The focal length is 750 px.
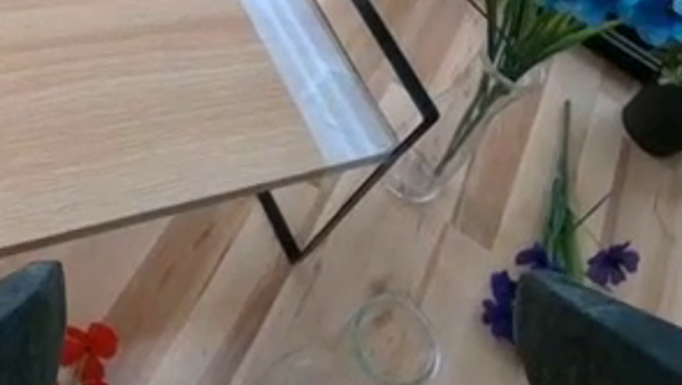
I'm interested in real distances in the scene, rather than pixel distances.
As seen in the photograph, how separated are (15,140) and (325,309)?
0.853 feet

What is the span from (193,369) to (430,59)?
0.370m

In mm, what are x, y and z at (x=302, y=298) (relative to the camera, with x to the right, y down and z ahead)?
(-28, 71, 511)

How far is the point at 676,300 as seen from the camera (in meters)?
0.674

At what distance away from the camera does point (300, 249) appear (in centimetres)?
52.7

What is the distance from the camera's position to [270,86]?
0.395 m

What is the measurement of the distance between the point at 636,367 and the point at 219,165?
28.3 centimetres

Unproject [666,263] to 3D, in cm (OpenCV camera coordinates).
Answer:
(27.7, 6.1, 69.3)

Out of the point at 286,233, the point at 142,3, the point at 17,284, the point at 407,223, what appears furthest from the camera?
the point at 407,223

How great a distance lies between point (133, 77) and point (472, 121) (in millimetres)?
265

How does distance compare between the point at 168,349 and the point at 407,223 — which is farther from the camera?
the point at 407,223

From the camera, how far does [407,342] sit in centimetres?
37.1

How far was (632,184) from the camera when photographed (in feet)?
2.383

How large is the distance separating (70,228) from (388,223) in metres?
0.306

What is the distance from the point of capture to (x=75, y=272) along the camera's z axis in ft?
1.469

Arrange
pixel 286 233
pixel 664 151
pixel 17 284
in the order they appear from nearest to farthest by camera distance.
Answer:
1. pixel 17 284
2. pixel 286 233
3. pixel 664 151

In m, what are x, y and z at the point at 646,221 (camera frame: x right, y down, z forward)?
(0.266, 0.025, 0.708)

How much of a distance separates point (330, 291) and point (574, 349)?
423 mm

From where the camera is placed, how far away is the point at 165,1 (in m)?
0.392

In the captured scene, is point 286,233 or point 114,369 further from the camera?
point 286,233

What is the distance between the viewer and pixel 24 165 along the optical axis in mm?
311

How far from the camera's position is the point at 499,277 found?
59.2 centimetres

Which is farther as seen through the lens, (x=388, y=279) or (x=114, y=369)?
(x=388, y=279)
